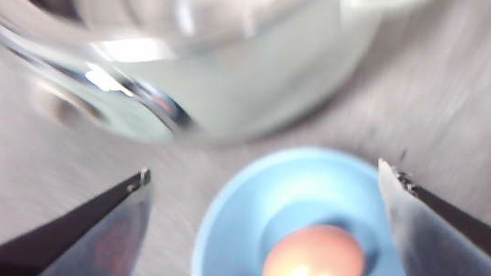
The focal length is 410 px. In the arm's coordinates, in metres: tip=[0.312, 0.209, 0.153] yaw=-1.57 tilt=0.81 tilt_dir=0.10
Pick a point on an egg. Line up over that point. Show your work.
Egg: at (314, 260)
Going straight down, the gripper lands at: (288, 231)
Gap right in the picture ~ 0.014 m
Gap up in the picture ~ -0.016 m
Picture right, in the arm's axes = (cos(yaw), sin(yaw)) = (cos(-1.57), sin(-1.57)) = (0.001, -1.000)
Picture up, in the arm's axes = (-sin(yaw), cos(yaw)) = (1.000, 0.001)
Move = gap right * picture right + gap up * picture up = 0.014 * (0.001, -1.000) + (-0.016) * (1.000, 0.001) = (-0.016, -0.014) m
New position = tip + move = (0.312, 0.209) + (-0.016, -0.014) = (0.296, 0.195) m
Distance to move = sqrt((-0.016)**2 + (-0.014)**2) = 0.021 m
Lined up to begin with (within 0.02 m)? 0.021 >= 0.02, so no
